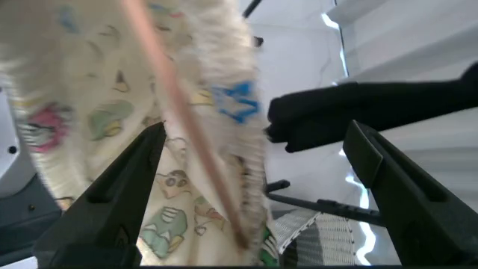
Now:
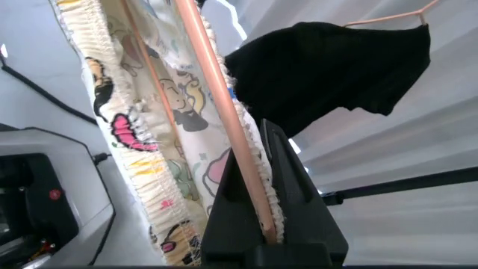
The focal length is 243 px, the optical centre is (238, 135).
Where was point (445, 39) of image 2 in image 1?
out of view
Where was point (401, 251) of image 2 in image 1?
out of view
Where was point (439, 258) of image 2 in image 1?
out of view
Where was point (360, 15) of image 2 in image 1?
out of view
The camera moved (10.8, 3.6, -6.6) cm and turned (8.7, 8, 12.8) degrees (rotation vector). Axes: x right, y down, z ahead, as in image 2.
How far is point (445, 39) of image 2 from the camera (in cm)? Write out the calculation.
In image 1: out of view, so can't triangulate
Depth by eye ~ 84.8 cm
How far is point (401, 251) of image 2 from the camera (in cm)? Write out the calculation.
In image 1: out of view, so can't triangulate
Depth by eye ~ 116.1 cm
